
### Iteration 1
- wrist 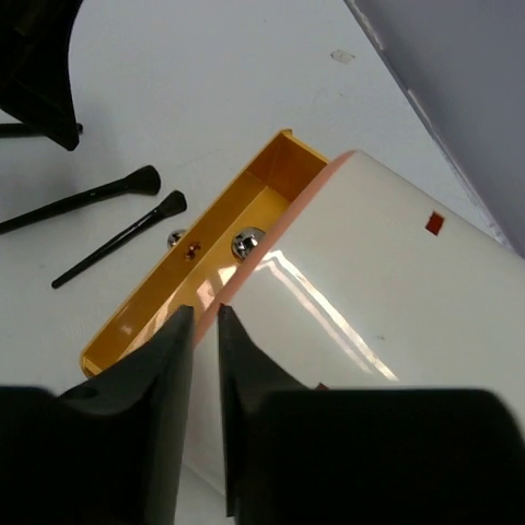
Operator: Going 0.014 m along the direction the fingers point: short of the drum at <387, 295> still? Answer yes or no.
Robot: Yes

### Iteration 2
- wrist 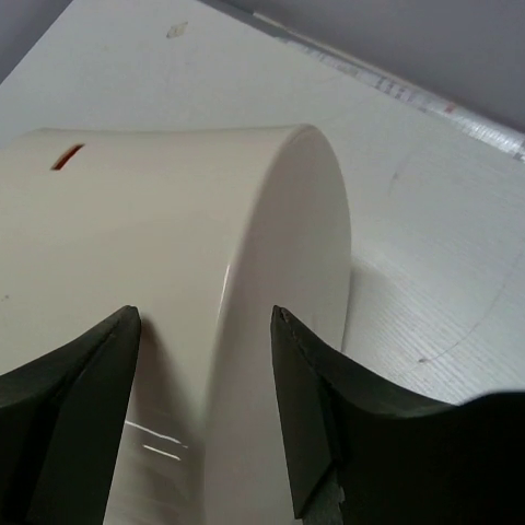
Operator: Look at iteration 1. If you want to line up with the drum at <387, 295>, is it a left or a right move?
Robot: right
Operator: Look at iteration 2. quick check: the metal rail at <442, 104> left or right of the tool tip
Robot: right
